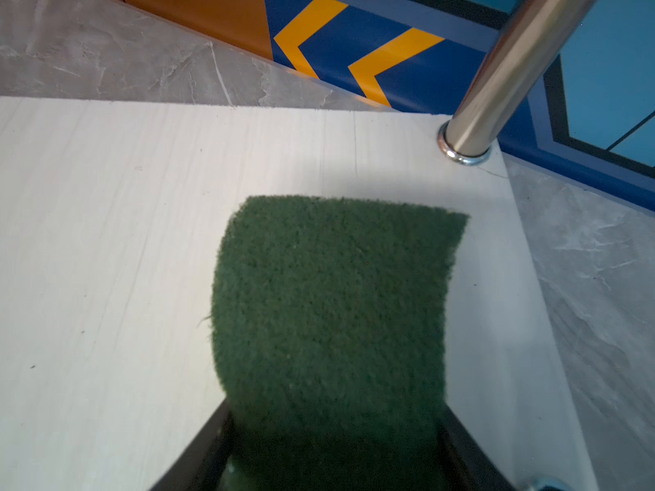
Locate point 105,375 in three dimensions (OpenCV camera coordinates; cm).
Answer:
(-8.5, 4.7, 11.0)

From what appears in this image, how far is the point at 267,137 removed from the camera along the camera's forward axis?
0.155 m

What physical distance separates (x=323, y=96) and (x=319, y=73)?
48mm

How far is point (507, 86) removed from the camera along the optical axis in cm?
11.5

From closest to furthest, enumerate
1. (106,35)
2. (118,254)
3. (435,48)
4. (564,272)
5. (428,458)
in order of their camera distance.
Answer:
(428,458), (118,254), (564,272), (435,48), (106,35)

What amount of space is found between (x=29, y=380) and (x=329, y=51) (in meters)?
0.301

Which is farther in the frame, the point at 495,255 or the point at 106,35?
the point at 106,35

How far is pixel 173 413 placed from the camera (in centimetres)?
10.5

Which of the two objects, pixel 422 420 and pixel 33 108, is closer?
pixel 422 420

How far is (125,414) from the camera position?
0.105 meters

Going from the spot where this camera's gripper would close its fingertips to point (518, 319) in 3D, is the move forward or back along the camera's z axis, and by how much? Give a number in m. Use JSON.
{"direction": "forward", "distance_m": 0.022}

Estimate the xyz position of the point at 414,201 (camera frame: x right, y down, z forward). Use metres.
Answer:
(0.045, -0.021, 0.140)

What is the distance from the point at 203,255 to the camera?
0.423 feet

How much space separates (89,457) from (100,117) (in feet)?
0.503

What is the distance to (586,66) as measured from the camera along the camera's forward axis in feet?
0.612

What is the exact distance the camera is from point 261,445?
76 millimetres

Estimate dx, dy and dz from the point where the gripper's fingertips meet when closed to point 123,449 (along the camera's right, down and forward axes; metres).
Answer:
(-0.077, 0.018, 0.005)

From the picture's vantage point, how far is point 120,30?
287 mm

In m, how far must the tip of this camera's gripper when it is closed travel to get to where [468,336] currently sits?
0.060

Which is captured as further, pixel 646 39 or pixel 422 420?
pixel 646 39

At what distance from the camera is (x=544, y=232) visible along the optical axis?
8.09 inches

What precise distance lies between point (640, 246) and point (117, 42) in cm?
49.5

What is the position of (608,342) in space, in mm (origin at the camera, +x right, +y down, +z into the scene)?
(188, 60, 176)

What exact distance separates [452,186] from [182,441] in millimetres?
157

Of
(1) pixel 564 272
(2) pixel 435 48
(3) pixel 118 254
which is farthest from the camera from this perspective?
(2) pixel 435 48

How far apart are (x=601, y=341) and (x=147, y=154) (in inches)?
11.72

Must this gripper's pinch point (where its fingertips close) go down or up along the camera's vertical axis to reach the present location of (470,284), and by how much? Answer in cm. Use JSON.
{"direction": "up", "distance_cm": 3.3}
